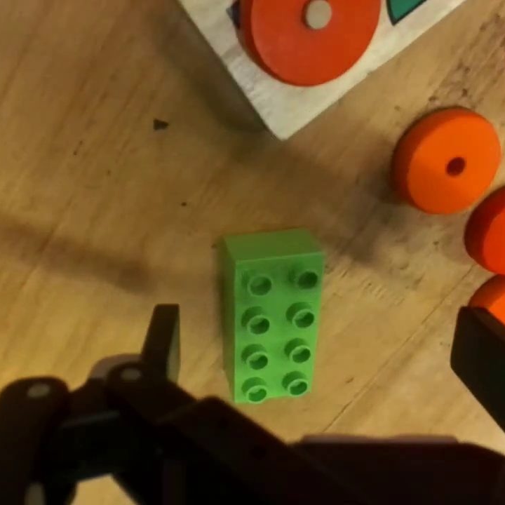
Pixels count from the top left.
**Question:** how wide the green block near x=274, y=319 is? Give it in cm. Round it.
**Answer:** 3 cm

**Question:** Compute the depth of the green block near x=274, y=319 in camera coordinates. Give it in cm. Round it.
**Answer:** 18 cm

